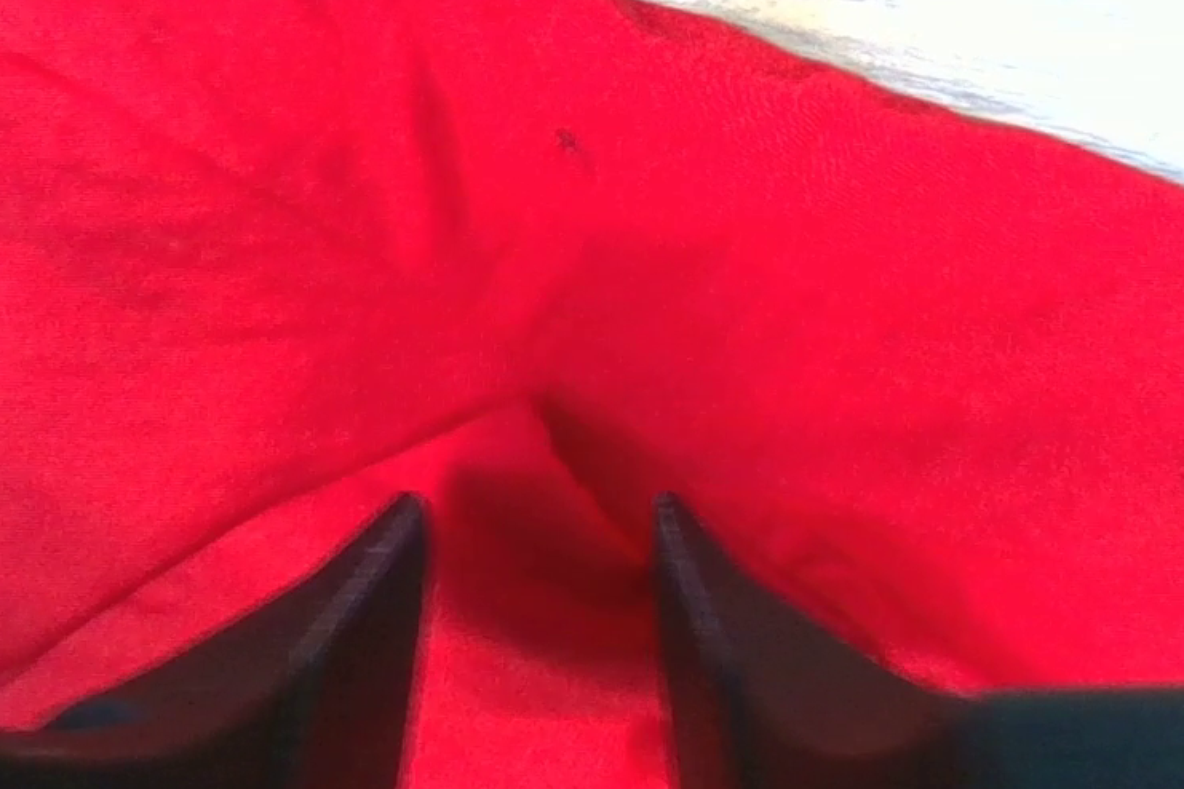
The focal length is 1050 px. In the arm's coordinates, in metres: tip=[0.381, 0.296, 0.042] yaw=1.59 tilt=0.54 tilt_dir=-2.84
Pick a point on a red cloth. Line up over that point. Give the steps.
Red cloth: at (198, 205)
Going straight down, the gripper lands at: (569, 456)
Gap right in the image: about -0.058 m
Gap up in the image: about 0.041 m
Image right, in the arm's axes = (cos(yaw), sin(yaw)) = (cos(1.59), sin(1.59)) = (-0.019, 1.000)
Image up, in the arm's axes = (-sin(yaw), cos(yaw)) = (-1.000, -0.019)
Move = gap right * image right + gap up * image up = -0.058 * (-0.019, 1.000) + 0.041 * (-1.000, -0.019) = (-0.040, -0.059) m
Goal = tip + move = (0.381, 0.296) + (-0.040, -0.059) = (0.341, 0.237) m
Distance to move = sqrt((-0.040)^2 + (-0.059)^2) = 0.071 m
Already lined up (within 0.02 m)? 0.071 >= 0.02, so no
